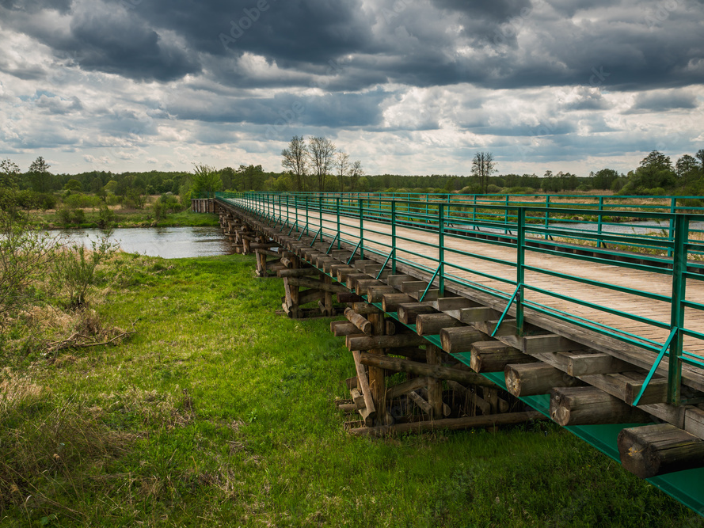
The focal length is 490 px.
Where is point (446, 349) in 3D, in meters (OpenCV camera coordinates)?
(0.96, 0.87, 5.02)

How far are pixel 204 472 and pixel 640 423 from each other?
17.2 feet

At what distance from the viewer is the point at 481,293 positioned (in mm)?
5318

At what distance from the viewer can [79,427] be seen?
21.6 ft

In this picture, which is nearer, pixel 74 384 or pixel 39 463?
pixel 39 463

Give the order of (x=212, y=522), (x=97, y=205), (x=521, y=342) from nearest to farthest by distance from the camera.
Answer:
1. (x=521, y=342)
2. (x=212, y=522)
3. (x=97, y=205)

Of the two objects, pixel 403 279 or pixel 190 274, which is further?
pixel 190 274

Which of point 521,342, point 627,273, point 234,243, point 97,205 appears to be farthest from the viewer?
point 97,205

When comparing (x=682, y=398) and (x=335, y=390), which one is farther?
(x=335, y=390)

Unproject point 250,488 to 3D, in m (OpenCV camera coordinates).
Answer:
(-1.31, 2.89, 6.34)

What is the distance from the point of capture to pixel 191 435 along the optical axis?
7431 mm

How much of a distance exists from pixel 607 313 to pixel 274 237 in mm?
12615

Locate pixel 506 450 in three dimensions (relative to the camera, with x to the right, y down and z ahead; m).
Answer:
(2.21, 2.66, 7.07)

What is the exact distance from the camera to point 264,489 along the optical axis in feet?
20.7

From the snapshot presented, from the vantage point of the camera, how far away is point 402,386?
312 inches

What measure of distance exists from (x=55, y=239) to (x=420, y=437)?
6.74 meters

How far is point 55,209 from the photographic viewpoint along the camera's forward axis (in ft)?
179

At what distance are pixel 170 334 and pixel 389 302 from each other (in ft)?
27.3

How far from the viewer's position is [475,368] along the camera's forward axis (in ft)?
14.6

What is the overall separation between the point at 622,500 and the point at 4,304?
7.75 m

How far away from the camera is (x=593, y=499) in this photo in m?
5.77

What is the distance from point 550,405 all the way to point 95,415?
6663mm

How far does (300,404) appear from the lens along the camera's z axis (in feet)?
28.6
